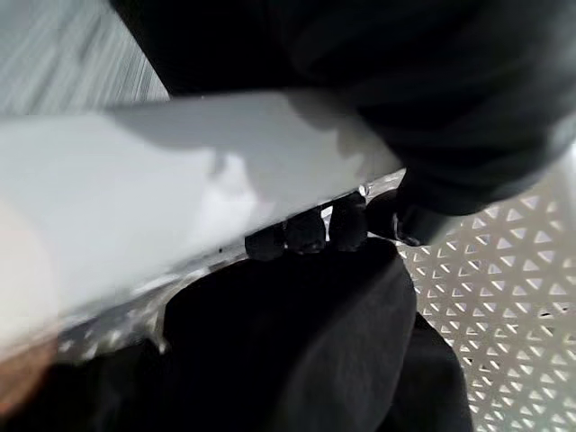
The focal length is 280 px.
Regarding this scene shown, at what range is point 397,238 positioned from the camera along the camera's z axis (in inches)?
3.89

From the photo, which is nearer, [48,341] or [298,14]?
[298,14]

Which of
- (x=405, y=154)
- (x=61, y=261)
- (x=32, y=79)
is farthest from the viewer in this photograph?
(x=32, y=79)

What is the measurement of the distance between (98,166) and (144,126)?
1.1 centimetres

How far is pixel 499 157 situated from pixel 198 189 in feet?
0.216

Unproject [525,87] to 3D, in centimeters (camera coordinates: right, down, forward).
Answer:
(4.3, -2.7, 5.2)

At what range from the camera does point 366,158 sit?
0.272ft

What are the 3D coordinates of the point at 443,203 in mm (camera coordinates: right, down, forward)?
(41, -8, 78)

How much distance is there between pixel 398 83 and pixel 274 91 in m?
0.027

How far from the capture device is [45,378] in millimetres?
83

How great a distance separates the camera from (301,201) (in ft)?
0.238

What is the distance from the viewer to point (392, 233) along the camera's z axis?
0.099 metres

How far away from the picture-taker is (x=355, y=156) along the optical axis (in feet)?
0.265

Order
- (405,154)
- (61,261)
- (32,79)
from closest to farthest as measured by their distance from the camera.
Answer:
(61,261)
(405,154)
(32,79)

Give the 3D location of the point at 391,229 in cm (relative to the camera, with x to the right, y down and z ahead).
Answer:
(3.4, -0.1, 9.9)

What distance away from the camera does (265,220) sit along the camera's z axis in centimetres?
7.0

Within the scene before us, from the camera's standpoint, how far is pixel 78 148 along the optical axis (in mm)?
47

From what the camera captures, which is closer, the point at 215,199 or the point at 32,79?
the point at 215,199

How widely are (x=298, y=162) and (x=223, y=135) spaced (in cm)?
1.9

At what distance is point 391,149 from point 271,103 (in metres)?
0.034

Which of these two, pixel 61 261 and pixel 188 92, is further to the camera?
pixel 188 92

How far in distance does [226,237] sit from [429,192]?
5.5 centimetres

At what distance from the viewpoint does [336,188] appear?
79mm
